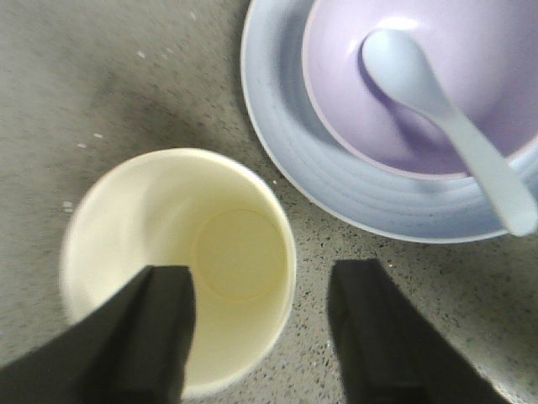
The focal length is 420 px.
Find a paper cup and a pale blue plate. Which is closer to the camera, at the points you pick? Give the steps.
Paper cup: pixel (151, 219), depth ≈ 20.4 cm
Pale blue plate: pixel (286, 143), depth ≈ 26.6 cm
Comparison: 20.4 < 26.6
Closer: paper cup
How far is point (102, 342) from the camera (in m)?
0.074
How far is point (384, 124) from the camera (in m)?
0.263
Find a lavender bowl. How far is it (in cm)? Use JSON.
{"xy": [353, 101], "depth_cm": 26.4}
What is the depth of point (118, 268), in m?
0.187
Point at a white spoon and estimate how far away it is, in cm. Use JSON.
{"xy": [436, 93], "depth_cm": 24.4}
